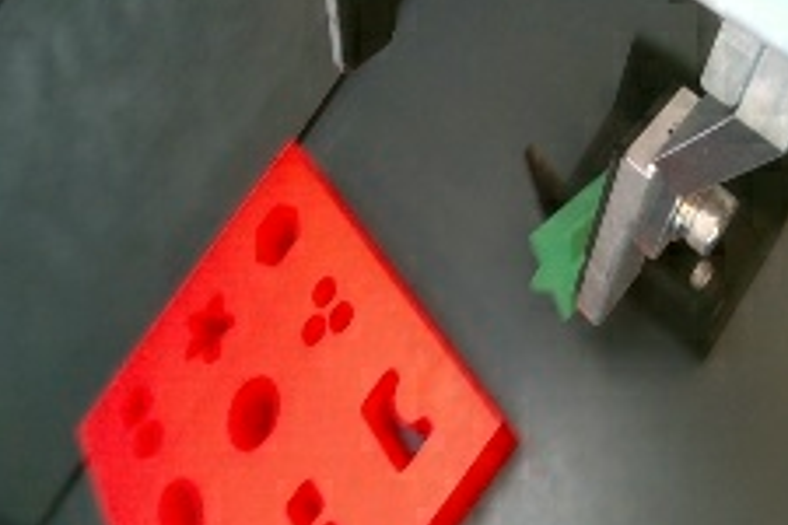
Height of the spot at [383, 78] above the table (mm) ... 0
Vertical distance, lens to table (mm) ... 349
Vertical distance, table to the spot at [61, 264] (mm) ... 71
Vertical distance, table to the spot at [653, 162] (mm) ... 252
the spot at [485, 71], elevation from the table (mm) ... 0
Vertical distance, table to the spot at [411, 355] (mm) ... 50
